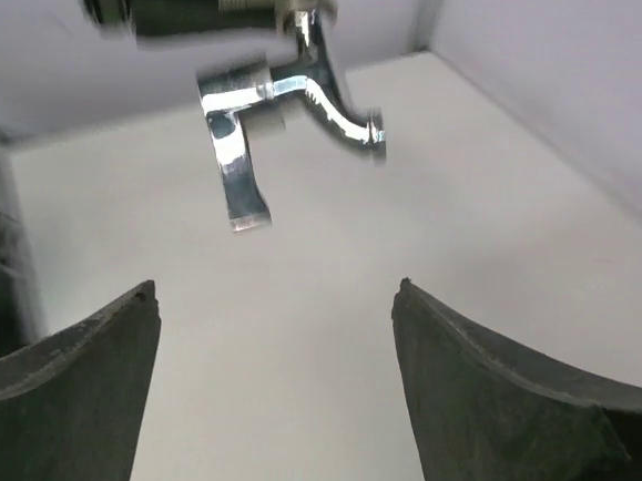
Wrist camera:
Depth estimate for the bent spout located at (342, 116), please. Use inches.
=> around 7.3in
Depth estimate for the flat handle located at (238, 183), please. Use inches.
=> around 7.4in
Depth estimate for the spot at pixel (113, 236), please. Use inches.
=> around 20.4in
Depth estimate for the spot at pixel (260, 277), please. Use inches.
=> around 20.1in
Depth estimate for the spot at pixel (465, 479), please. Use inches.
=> around 3.8in
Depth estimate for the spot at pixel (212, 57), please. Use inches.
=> around 28.0in
